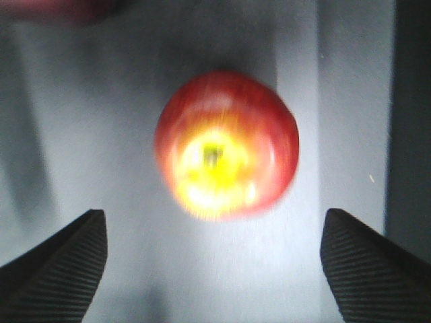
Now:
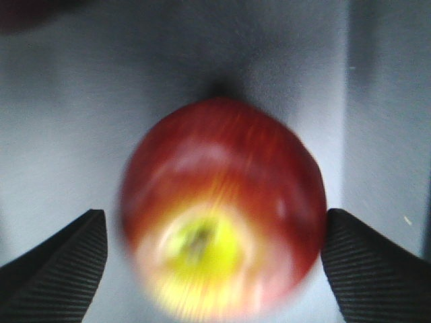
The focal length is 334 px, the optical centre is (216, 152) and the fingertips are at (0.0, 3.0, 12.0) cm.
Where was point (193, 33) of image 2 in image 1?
[204, 31]
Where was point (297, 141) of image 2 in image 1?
[277, 96]
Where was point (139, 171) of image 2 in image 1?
[171, 112]
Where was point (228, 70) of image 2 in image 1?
[229, 59]
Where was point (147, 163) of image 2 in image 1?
[176, 107]
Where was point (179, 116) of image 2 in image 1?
[196, 80]
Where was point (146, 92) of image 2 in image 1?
[168, 75]
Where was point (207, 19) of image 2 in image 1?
[214, 20]
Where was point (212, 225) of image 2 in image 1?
[220, 145]
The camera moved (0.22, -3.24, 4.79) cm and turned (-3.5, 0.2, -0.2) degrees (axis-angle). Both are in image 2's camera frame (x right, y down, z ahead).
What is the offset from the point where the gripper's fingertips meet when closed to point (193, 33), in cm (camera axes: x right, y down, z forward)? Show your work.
In image 1: (204, 31)
Lens distortion: small
Without the rotation = (204, 31) rotated by (3.5, -0.2, 0.2) degrees = (203, 7)
Parallax in y = 7 − 33 = -26 px
Pixels from centre = 7 − 152 = -145 px
Depth = (focal length × move down − pixels from centre × move ahead) / parallax = (334 × (-3.24) − (-145) × 4.79) / (-26) = (-1082.16 − (-694.55)) / (-26) = -387.61 / (-26) = 14.9 cm
Right of the camera = (x − centre x) × depth / focal length = (193 − 216) × 14.9 / 334 = -1.0 cm
Down from the camera = (y − centre y) × depth / focal length = (33 − 152) × 14.9 / 334 = -5.3 cm
From the fingertips = (right, down, depth) − fingertips = (-1.0, -5.3, 14.9) − (0.0, 3.0, 12.0) = (-1.0, -8.3, 2.9) cm
Between the fingers? no
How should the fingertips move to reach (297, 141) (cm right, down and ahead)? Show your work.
In image 1: (277, 96)
Lens distortion: small
Without the rotation = (277, 96) rotated by (3.5, -0.2, 0.2) degrees = (277, 75)
Parallax in y = 75 − 141 = -66 px
Pixels from centre = 75 − 152 = -77 px
Depth = (focal length × move down − pixels from centre × move ahead) / parallax = (334 × (-3.24) − (-77) × 4.79) / (-66) = (-1082.16 − (-368.83)) / (-66) = -713.33 / (-66) = 10.8 cm
Right of the camera = (x − centre x) × depth / focal length = (297 − 216) × 10.8 / 334 = 2.6 cm
Down from the camera = (y − centre y) × depth / focal length = (141 − 152) × 10.8 / 334 = -0.4 cm
From the fingertips = (right, down, depth) − fingertips = (2.6, -0.4, 10.8) − (0.0, 3.0, 12.0) = (2.6, -3.4, -1.2) cm
Between the fingers? no
